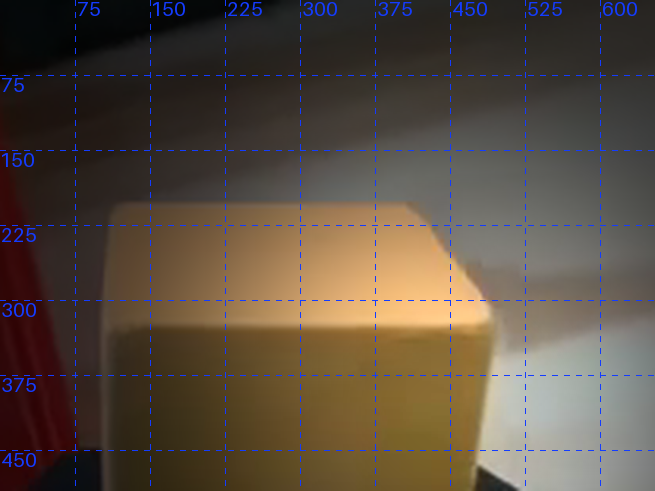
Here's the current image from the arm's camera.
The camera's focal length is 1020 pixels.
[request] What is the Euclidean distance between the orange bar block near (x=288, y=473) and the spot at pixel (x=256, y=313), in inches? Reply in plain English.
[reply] In the real scene, the orange bar block near (x=288, y=473) and the spot at pixel (x=256, y=313) are separated by 0.5 in, point to point.
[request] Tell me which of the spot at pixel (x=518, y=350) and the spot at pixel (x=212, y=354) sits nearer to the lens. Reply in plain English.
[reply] The spot at pixel (x=518, y=350) and the spot at pixel (x=212, y=354) differ in depth, and the closer of them is the spot at pixel (x=212, y=354).
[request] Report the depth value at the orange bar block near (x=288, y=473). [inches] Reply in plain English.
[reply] The depth of the orange bar block near (x=288, y=473) is 3.1 in.
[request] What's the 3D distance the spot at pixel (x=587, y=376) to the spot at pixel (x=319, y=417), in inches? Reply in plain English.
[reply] From the spot at pixel (x=587, y=376) to the spot at pixel (x=319, y=417) it is 7.1 in.
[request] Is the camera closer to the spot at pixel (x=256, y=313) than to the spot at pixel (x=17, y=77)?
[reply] Yes
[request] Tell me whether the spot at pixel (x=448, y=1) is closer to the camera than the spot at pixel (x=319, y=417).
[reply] No
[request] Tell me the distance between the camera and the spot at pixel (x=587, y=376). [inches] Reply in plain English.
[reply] The distance between the camera and the spot at pixel (x=587, y=376) comes out to 9.7 in.
